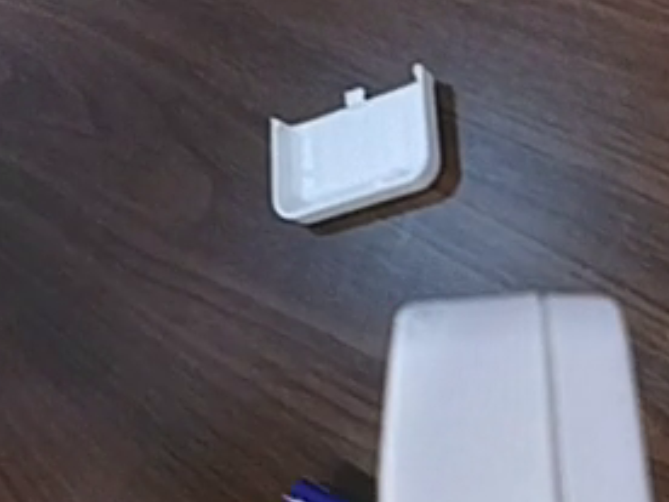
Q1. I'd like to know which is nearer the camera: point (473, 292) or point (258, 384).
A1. point (473, 292)

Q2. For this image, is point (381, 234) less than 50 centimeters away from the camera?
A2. yes

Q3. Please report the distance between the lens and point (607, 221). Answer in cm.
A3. 20 centimeters

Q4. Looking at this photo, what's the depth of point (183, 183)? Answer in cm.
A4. 30 centimeters

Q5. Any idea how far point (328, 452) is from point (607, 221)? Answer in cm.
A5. 10 centimeters

